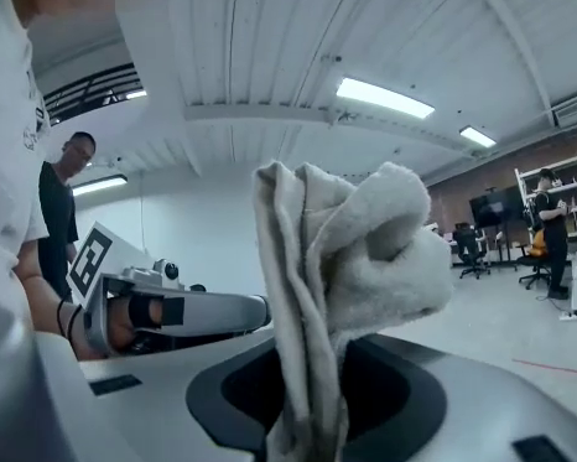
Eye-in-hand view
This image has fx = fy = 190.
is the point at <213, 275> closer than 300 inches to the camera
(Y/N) Y
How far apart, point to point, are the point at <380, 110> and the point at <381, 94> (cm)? Around 91.3 centimeters, point to point.
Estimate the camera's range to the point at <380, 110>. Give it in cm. Roughly 205.0 centimeters.
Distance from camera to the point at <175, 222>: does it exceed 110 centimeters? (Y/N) Y
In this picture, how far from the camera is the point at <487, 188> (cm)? It's 275.5 centimeters away.
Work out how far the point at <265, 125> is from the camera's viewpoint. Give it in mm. 2282 millimeters or so.
